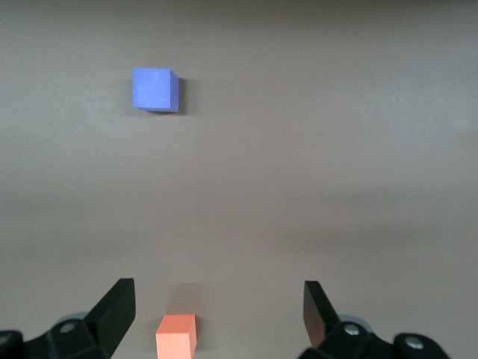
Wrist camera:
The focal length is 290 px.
Seen through the back of a slide of this image, which side holds the purple block at x=155, y=90, right or left? Right.
If this photo were rotated 180 degrees, which would then sit nearer the top edge, the orange block at x=176, y=335 or the purple block at x=155, y=90? The orange block.
If the gripper's lateral error is its position minus the purple block at x=155, y=90's, with leftward positive in the camera view, is that error negative or positive? Negative.
